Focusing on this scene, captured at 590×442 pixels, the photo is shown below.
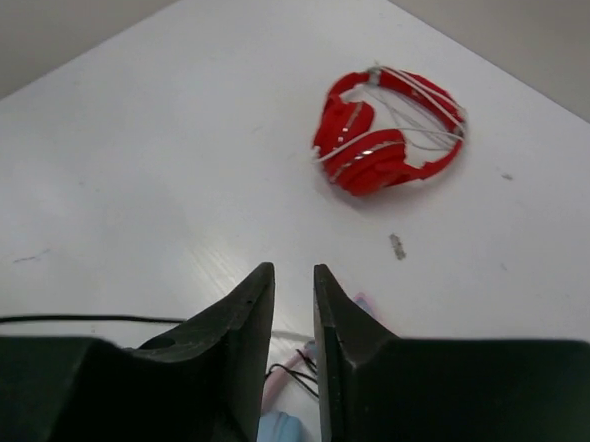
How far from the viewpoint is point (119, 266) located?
445mm

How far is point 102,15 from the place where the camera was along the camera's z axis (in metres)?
0.593

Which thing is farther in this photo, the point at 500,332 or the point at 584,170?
the point at 584,170

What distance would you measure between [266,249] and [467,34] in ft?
1.391

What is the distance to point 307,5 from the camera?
0.629 metres

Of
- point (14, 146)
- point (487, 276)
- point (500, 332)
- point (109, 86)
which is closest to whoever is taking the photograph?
point (500, 332)

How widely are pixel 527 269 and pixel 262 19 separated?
52.1cm

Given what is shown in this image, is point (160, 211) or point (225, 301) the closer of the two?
point (225, 301)

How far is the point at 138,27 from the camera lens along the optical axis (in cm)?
62.9

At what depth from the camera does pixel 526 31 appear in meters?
0.481

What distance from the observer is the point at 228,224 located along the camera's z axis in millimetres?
460

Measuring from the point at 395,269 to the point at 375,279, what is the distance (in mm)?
25

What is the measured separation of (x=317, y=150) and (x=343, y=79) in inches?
5.15

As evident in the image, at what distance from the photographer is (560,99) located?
0.503 m

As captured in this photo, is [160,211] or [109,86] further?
[109,86]

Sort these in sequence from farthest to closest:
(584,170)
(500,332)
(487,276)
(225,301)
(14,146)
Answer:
(14,146) > (584,170) > (487,276) > (500,332) > (225,301)

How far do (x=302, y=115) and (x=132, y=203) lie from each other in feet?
0.799

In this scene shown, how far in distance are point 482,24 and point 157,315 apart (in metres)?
0.554

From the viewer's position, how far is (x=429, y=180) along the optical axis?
0.470m

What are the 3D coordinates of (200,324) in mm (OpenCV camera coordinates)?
(-21, 23, 87)

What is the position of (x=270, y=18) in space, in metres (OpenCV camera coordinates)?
(-0.039, -0.320, 0.620)

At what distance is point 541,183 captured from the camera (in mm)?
457

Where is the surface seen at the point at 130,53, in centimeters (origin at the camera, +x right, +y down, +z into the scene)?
(-25.1, -25.5, 60.2)
